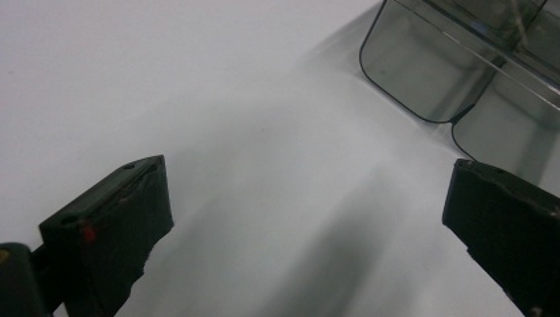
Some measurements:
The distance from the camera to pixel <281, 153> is 5 inches.
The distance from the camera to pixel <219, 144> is 5 inches.
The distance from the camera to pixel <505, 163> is 6 inches.
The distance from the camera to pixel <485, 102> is 7 inches.
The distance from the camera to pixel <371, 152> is 6 inches.
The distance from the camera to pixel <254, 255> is 4 inches.
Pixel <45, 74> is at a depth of 5 inches.
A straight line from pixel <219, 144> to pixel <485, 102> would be 6 inches long.
